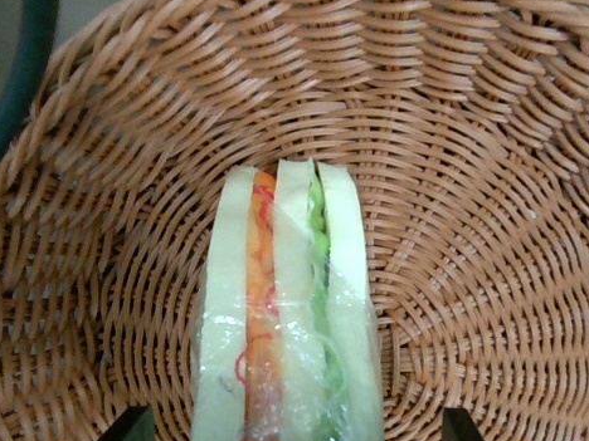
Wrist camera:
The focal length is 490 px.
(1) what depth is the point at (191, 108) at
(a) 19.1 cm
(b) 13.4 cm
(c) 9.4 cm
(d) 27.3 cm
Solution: (a)
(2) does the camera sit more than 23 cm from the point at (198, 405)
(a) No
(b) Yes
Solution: (a)
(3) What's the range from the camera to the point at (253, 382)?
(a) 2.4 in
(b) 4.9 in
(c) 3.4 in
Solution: (b)
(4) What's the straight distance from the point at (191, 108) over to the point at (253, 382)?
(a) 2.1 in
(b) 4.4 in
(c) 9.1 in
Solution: (b)
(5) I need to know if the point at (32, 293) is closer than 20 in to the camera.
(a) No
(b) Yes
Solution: (b)
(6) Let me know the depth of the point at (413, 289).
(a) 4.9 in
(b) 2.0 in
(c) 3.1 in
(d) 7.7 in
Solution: (d)
